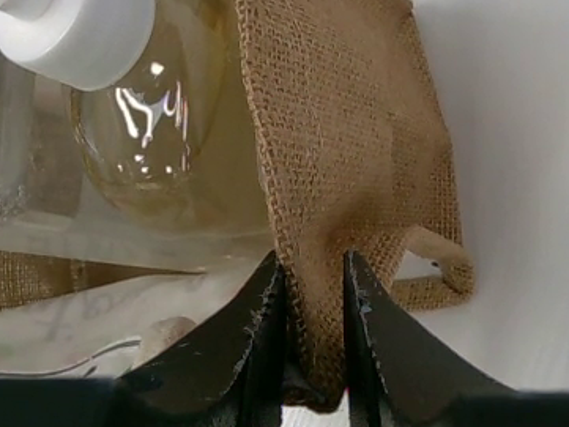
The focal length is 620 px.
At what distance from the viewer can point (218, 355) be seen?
0.087 meters

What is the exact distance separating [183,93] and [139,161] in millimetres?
18

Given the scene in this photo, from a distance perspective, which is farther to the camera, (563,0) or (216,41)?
(563,0)

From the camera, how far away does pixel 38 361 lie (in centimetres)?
20.9

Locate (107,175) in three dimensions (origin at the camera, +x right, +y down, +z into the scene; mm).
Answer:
(-41, -9, 146)

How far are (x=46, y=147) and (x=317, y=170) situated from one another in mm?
66

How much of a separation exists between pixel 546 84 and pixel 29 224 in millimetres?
199

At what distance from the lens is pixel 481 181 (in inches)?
9.91

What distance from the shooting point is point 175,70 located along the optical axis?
0.461 feet

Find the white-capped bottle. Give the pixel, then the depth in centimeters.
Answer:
[65, 0], 11.8 centimeters

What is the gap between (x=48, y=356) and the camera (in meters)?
0.210

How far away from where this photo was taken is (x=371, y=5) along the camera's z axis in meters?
0.222

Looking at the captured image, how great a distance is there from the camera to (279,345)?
0.097 metres

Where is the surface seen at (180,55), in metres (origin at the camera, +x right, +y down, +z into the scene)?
(-0.024, -0.036, 0.141)

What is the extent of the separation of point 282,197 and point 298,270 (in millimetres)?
15

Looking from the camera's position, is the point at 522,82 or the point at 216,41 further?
the point at 522,82

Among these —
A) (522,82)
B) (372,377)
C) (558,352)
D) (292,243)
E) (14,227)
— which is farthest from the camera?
(522,82)

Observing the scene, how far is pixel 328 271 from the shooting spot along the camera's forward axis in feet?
0.449
